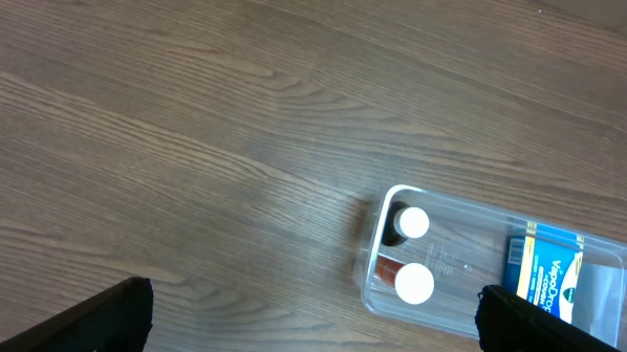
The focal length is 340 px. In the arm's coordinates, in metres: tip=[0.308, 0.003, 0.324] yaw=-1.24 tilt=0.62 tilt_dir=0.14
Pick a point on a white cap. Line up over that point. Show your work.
White cap: at (413, 282)
Where the gripper would land: (276, 243)
Error right in the image ≈ 0.113 m
Error up in the image ≈ -0.026 m
Image right, in the arm's axes = (cos(yaw), sin(yaw)) = (cos(-1.24), sin(-1.24)) = (0.325, -0.946)
Image up, in the arm's axes = (-sin(yaw), cos(yaw)) = (0.946, 0.325)
Move = error right · image right + error up · image up = 0.113 · (0.325, -0.946) + (-0.026) · (0.946, 0.325) = (0.012, -0.115) m
Target = tip + move = (0.308, 0.003) + (0.012, -0.115) = (0.320, -0.112) m
Distance to move = √(0.012² + (-0.115)²) = 0.116 m
Lined up before the move (within 0.02 m)? 0.116 ≥ 0.02, so no
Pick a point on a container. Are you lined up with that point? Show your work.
Container: at (460, 249)
Where the gripper would land: (276, 243)
Error right in the image ≈ 0.240 m
Error up in the image ≈ -0.007 m
Image right, in the arm's axes = (cos(yaw), sin(yaw)) = (cos(-1.24), sin(-1.24)) = (0.325, -0.946)
Image up, in the arm's axes = (-sin(yaw), cos(yaw)) = (0.946, 0.325)
Move = error right · image right + error up · image up = 0.240 · (0.325, -0.946) + (-0.007) · (0.946, 0.325) = (0.071, -0.229) m
Target = tip + move = (0.308, 0.003) + (0.071, -0.229) = (0.379, -0.226) m
Distance to move = √(0.071² + (-0.229)²) = 0.240 m
Lined up (within 0.02 m)? 0.240 ≥ 0.02, so no
